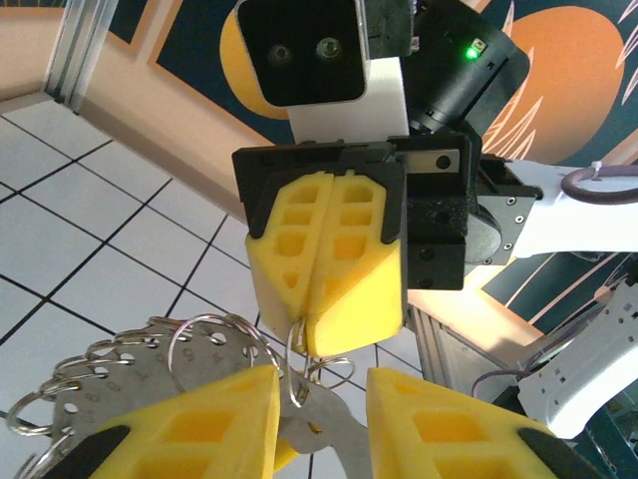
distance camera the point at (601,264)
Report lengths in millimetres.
728 millimetres

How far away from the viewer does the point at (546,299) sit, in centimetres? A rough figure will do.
78 centimetres

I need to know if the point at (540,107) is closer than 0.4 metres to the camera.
no

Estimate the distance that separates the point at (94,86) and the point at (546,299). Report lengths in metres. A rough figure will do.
0.90 metres

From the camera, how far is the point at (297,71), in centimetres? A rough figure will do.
15 centimetres

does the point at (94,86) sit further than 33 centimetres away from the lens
yes

